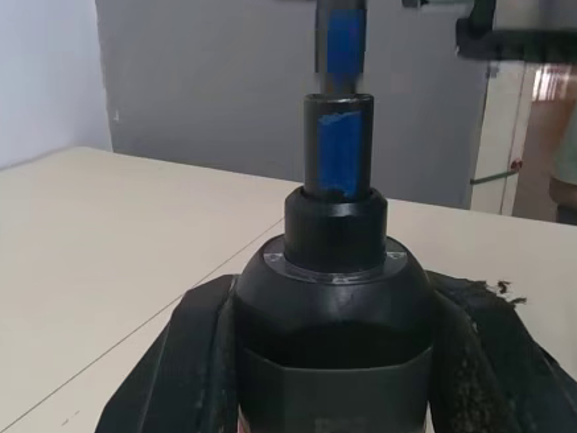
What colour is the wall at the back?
Mostly grey
Find the depth of the point at (332, 375). Answer in a sentence.
Along the camera's viewing axis, the point at (332, 375) is 7.3 cm out.
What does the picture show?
A black device with a rounded body and a narrow, blue-marked upper part stands upright in front of a pale surface and a grey wall.
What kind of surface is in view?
A flat, pale cream tabletop
